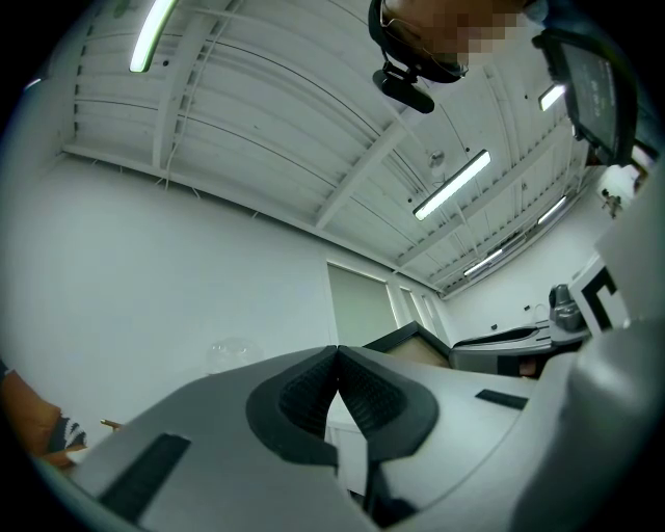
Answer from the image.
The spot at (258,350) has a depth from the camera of seventy-one centimetres.
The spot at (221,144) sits one hundred eight centimetres from the camera.
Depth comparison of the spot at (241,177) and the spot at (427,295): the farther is the spot at (427,295).
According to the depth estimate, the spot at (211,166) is one hundred twenty-two centimetres from the camera.
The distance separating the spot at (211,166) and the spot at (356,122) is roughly one hundred fifty-one centimetres.
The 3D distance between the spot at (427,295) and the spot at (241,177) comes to four hundred fifty centimetres.
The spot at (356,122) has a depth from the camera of one hundred thirteen centimetres.
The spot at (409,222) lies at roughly two hundred twenty-five centimetres from the camera.
